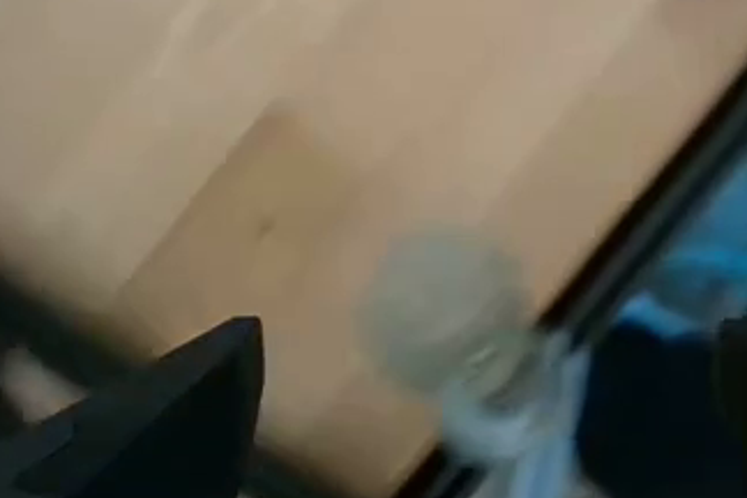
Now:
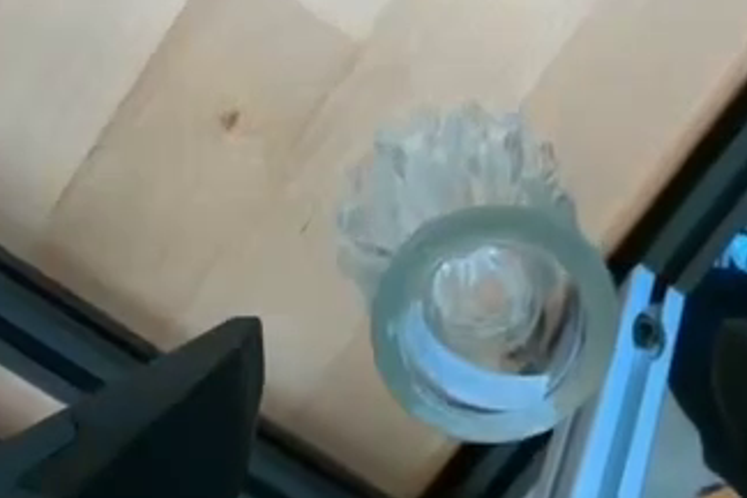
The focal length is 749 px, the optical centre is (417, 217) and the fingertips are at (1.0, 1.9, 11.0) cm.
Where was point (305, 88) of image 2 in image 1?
[325, 205]
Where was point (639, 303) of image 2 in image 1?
[559, 355]
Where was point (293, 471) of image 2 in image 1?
[291, 486]
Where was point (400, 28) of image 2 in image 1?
[399, 165]
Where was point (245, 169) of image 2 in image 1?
[276, 261]
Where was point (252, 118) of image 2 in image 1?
[284, 225]
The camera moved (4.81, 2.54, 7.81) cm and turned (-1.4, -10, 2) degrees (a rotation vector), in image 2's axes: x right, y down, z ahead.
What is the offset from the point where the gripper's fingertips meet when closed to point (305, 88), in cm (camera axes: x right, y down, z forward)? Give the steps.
Same point in image 1: (325, 205)
Lens distortion: small
Corrected for the turn = (325, 205) rotated by (1.4, 10, -2) degrees = (456, 188)
Parallax in x = 456 - 305 = 151 px
Pixels from centre = 456 - 417 = 39 px
Depth = (focal length × move right - pixels from centre × move ahead) / parallax = (749 × 4.81 - 39 × 7.81) / 151 = (3602.69 - 304.59) / 151 = 3298.1 / 151 = 21.8 cm
Right of the camera = (x - centre x) × depth / focal length = (305 - 417) × 21.8 / 749 = -3.3 cm
Down from the camera = (y - centre y) × depth / focal length = (88 - 217) × 21.8 / 749 = -3.8 cm
Offset = (right, down, depth) - fingertips = (-3.3, -3.8, 21.8) - (1.0, 1.9, 11.0) = (-4.3, -5.7, 10.8) cm
Between the fingers? no
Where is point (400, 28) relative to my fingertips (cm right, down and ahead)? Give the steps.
Same point in image 1: (399, 165)
Lens distortion: small
Corrected for the turn = (399, 165) rotated by (1.4, 10, -2) degrees = (528, 144)
Parallax in x = 528 - 400 = 128 px
Pixels from centre = 528 - 417 = 111 px
Depth = (focal length × move right - pixels from centre × move ahead) / parallax = (749 × 4.81 - 111 × 7.81) / 128 = (3602.69 - 866.91) / 128 = 2735.78 / 128 = 21.4 cm
Right of the camera = (x - centre x) × depth / focal length = (400 - 417) × 21.4 / 749 = -0.5 cm
Down from the camera = (y - centre y) × depth / focal length = (28 - 217) × 21.4 / 749 = -5.4 cm
Offset = (right, down, depth) - fingertips = (-0.5, -5.4, 21.4) - (1.0, 1.9, 11.0) = (-1.5, -7.3, 10.4) cm
Between the fingers? no
